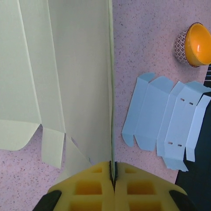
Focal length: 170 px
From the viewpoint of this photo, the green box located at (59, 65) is 7.4 inches away.
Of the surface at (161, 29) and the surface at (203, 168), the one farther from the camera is the surface at (203, 168).
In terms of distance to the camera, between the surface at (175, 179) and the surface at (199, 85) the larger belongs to the surface at (175, 179).
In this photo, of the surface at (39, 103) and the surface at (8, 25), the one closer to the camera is the surface at (8, 25).
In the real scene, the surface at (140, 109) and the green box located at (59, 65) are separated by 12.1 inches, point to point.
